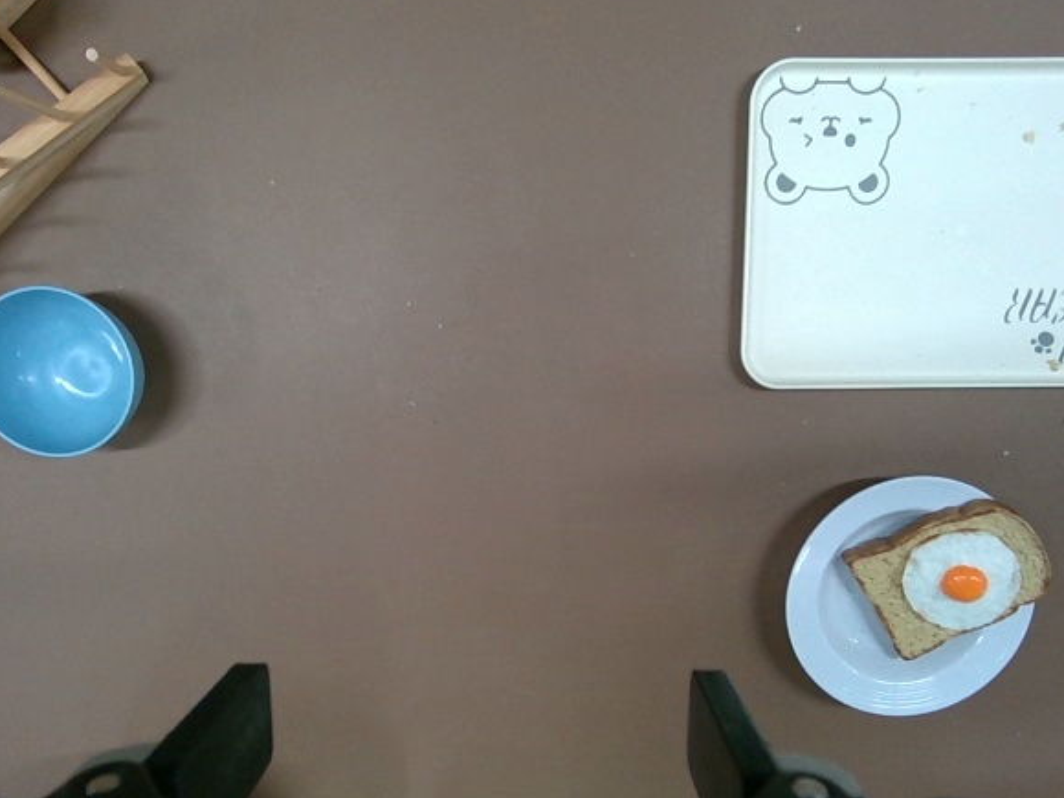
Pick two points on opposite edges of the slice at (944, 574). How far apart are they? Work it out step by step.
True size ≈ 14.1 cm
Edges: (875, 606), (1035, 533)
Size in pixels = √((1035 - 875)² + (606 - 533)²) = 176 px
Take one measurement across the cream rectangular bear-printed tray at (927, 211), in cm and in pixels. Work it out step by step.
True size ≈ 26.7 cm
Edges: (924, 61), (924, 386)
Size in pixels = 386 - 61 = 325 px
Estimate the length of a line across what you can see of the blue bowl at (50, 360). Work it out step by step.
True size ≈ 13.4 cm
Edges: (5, 440), (95, 305)
Size in pixels = √((95 - 5)² + (440 - 305)²) = 162 px
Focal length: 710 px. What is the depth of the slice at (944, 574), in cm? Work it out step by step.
Distance from the camera = focal length · true size / size in pixels = 710 · 14.1 / 176 = 56.9 cm
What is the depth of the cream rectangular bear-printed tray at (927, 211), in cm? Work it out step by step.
Distance from the camera = focal length · true size / size in pixels = 710 · 26.7 / 325 = 58.3 cm
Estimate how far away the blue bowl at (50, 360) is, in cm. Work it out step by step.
Distance from the camera = focal length · true size / size in pixels = 710 · 13.4 / 162 = 58.7 cm
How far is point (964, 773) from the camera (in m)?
0.678
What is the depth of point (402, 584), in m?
0.639
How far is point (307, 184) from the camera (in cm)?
58.5
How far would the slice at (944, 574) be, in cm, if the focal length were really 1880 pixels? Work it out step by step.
Distance from the camera = focal length · true size / size in pixels = 1880 · 14.1 / 176 = 150.6 cm
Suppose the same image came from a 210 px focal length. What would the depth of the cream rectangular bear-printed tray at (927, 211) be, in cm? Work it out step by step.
Distance from the camera = focal length · true size / size in pixels = 210 · 26.7 / 325 = 17.3 cm
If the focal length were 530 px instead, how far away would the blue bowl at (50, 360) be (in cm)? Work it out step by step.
Distance from the camera = focal length · true size / size in pixels = 530 · 13.4 / 162 = 43.8 cm
